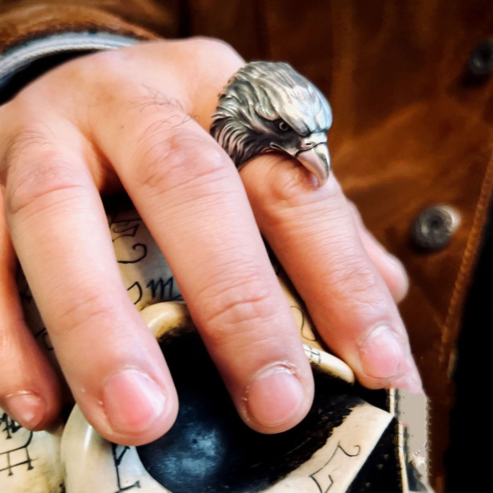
estimated width of the eagle head ring near [273, 117]:
27 mm
width of the jacket button near [435, 227]:
17 mm
the eagle head ring near [273, 117] distance to camera:
157 mm
